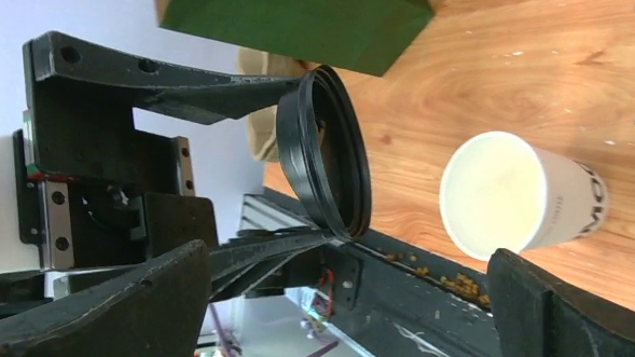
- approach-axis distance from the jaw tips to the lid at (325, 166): 6.5 cm
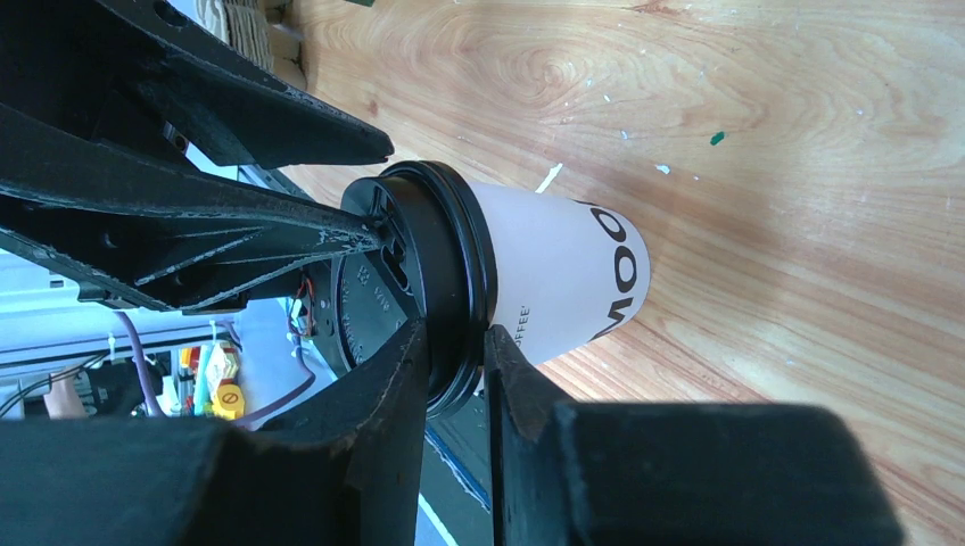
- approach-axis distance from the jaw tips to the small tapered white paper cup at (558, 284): 2.2 cm
